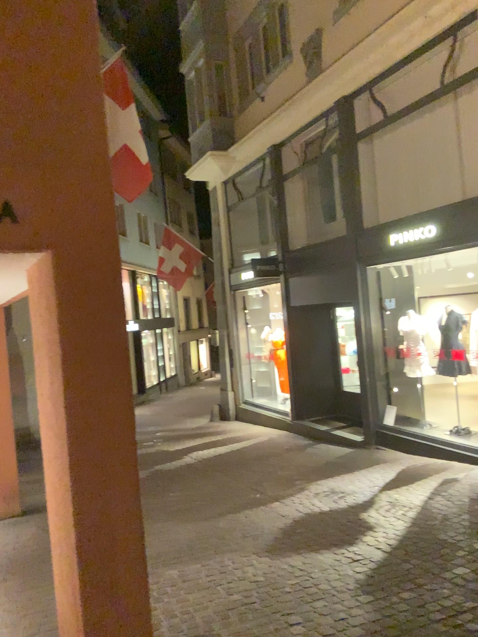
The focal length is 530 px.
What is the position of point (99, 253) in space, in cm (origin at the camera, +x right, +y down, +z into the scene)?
(-59, -25, 228)

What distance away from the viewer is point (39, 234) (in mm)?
2184

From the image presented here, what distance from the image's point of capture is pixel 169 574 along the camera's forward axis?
407 centimetres

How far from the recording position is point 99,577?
7.33 feet

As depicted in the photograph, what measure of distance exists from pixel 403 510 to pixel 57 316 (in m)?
3.94

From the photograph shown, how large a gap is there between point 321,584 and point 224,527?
5.03 feet

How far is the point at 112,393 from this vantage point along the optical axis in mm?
2283

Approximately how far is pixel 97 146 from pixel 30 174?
315mm

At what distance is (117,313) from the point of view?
2.32 m

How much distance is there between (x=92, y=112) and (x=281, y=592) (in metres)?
3.18

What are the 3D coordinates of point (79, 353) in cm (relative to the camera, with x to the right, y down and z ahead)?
(-67, 18, 225)

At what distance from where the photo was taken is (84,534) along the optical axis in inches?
86.8

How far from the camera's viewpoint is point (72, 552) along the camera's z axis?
2252mm

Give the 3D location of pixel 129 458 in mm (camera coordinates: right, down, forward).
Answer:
(-471, 636, 2305)

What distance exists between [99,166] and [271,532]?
3.67 m

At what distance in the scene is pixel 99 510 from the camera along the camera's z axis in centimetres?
223

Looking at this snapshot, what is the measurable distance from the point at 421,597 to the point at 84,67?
11.7 ft

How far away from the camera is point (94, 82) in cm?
231
